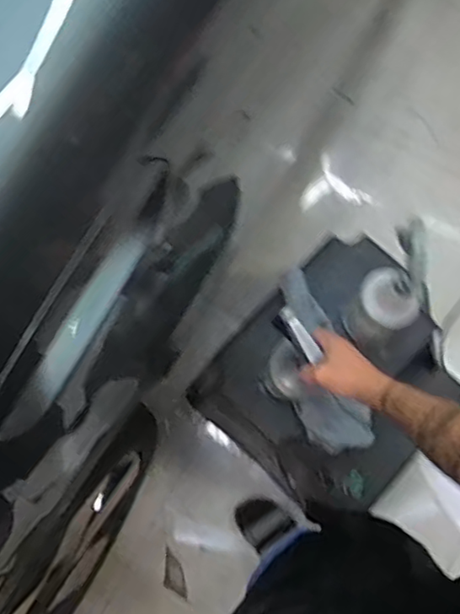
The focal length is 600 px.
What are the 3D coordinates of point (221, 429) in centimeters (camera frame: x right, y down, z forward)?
(-1.9, 27.8, 136.9)

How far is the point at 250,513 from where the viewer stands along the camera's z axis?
1.363 m

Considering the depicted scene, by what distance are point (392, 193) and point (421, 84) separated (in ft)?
0.993

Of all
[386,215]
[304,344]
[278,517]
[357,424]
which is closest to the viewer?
[304,344]

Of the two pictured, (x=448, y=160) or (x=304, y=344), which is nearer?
(x=304, y=344)

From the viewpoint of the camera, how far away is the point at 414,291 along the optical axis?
31.79 inches

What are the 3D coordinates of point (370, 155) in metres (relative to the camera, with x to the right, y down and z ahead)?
(0.390, -0.422, 1.682)

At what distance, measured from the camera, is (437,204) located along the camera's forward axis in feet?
5.468

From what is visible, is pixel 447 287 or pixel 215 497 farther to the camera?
pixel 447 287

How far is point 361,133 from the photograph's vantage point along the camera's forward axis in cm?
163.4

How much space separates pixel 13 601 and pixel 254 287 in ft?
2.648

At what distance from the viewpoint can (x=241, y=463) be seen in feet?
4.498

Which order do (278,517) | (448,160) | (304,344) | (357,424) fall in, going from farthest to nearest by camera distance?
(448,160) → (278,517) → (357,424) → (304,344)

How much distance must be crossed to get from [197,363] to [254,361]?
38.3 cm

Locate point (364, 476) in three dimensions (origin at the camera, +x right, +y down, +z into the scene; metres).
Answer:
(0.268, 0.338, 1.219)

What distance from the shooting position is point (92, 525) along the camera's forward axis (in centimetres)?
116.6

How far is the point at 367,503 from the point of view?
4.032 feet

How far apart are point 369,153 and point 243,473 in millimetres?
933

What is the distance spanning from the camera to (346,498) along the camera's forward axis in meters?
1.227

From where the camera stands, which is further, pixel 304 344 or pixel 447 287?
pixel 447 287

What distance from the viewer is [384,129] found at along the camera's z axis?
1.577 m

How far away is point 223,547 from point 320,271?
0.678 metres

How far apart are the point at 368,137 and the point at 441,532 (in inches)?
38.67
